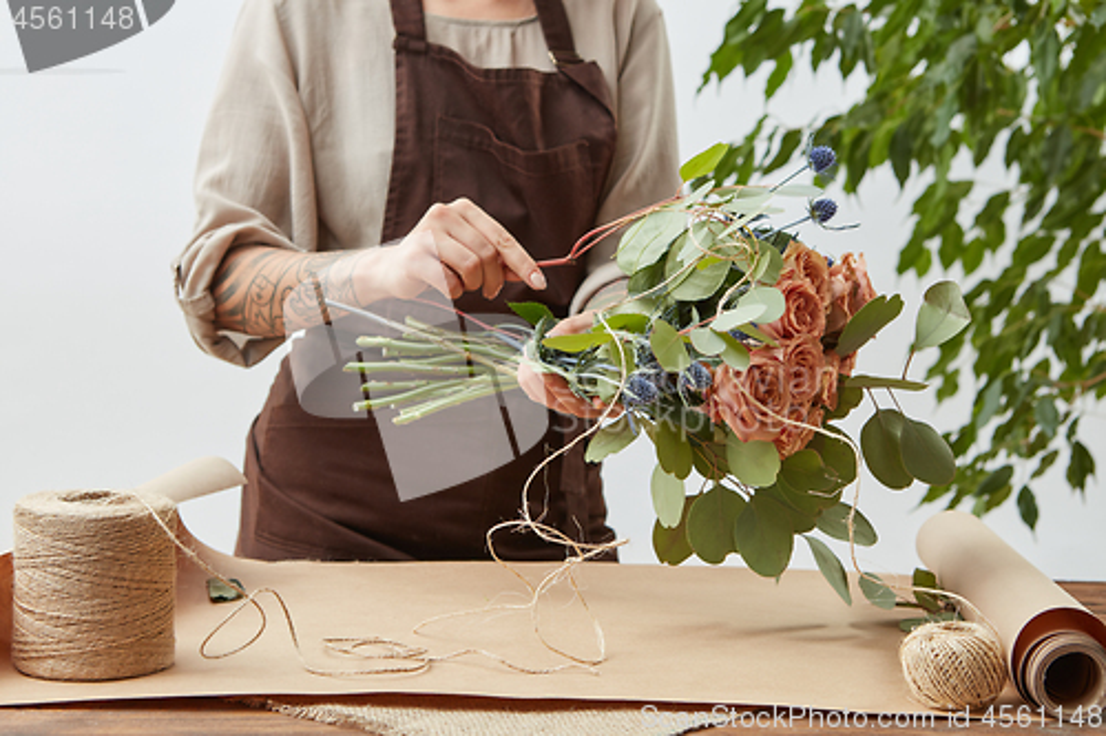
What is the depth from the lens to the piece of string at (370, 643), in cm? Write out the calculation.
Opposite edges: (135, 494), (592, 550)
True size parallel to the image plane ≈ 32.8 cm
Size in pixels = √((592 − 135)² + (550 − 494)²) = 460 px
Focal length ≈ 2430 px
Depth = focal length × true size ÷ size in pixels = 2430 × 32.8 ÷ 460 = 173.3 cm
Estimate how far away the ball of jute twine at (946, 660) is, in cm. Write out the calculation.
Opposite edges: (900, 663), (1005, 663)
True size parallel to the image plane ≈ 7.1 cm
Size in pixels = 1005 − 900 = 105 px
Depth = focal length × true size ÷ size in pixels = 2430 × 7.1 ÷ 105 = 164.3 cm
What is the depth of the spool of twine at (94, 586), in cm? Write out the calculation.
Opposite edges: (93, 490), (93, 680)
True size parallel to the image plane ≈ 12.9 cm
Size in pixels = 680 − 490 = 190 px
Depth = focal length × true size ÷ size in pixels = 2430 × 12.9 ÷ 190 = 165.0 cm
